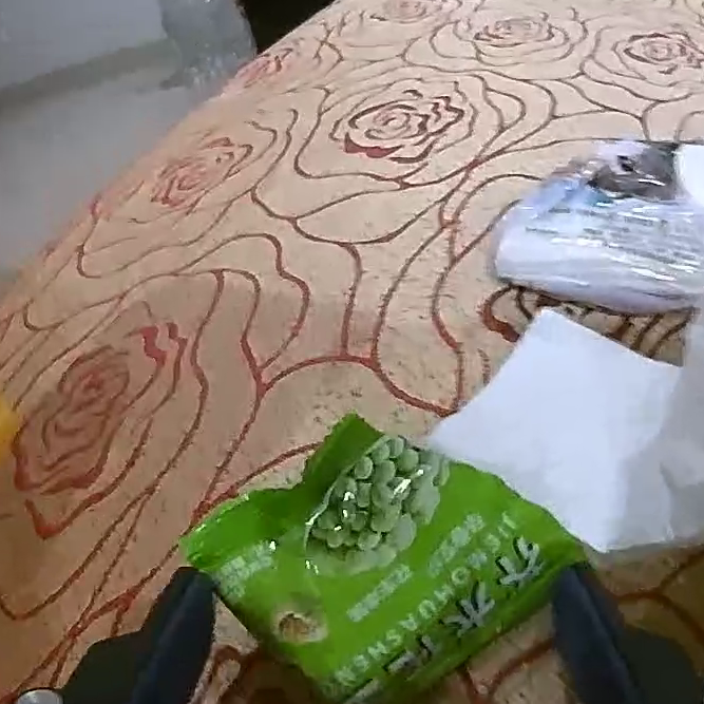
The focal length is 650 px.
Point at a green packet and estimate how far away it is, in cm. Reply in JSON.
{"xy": [380, 570], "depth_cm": 11.3}
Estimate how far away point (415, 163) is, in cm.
25.0
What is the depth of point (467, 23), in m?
0.374
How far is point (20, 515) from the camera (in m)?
0.167
